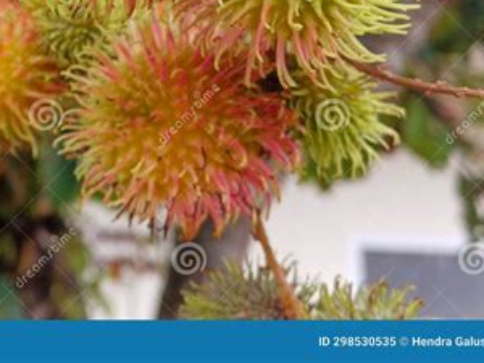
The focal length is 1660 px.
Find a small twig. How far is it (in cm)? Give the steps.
Position in the image: (278, 273)
Opposite edges: (254, 212), (297, 318)
Size in the image = sqrt((297 - 254)^2 + (318 - 212)^2) = 114 px
True size ≈ 3.2 cm
Depth = focal length * true size / size in the image = 1660 * 3.2 / 114 = 46.6 cm
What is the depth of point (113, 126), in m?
0.438
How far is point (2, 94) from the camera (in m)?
0.460
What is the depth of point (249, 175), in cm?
43.9
